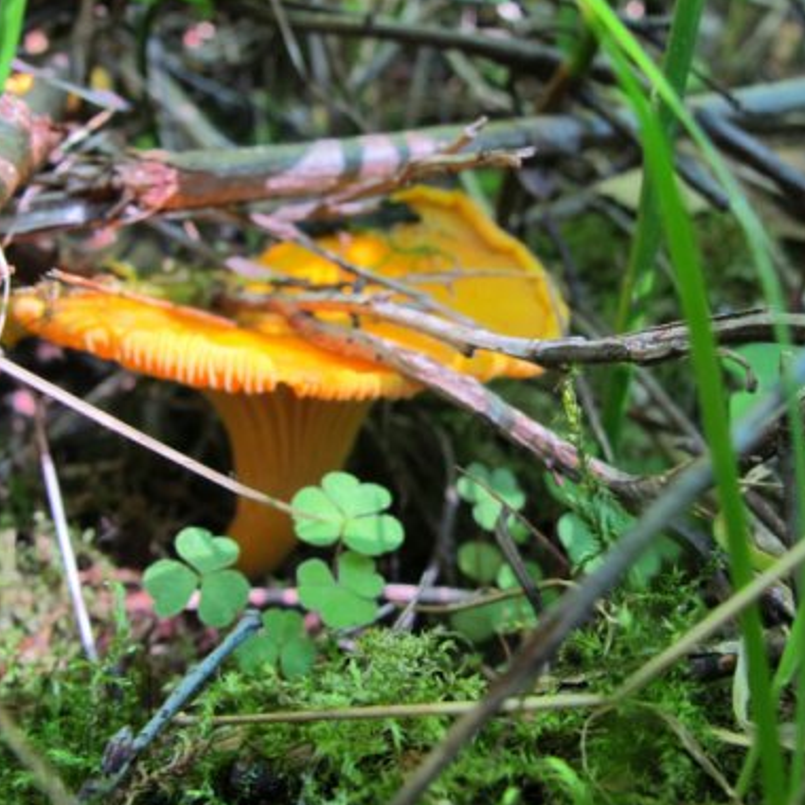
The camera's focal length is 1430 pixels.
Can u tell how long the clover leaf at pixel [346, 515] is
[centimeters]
1.5 cm.
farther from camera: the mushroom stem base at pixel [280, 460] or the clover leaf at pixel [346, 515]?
The mushroom stem base.
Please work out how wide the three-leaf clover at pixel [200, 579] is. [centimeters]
1.4 cm.
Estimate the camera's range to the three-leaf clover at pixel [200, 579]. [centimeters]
18.6 cm.
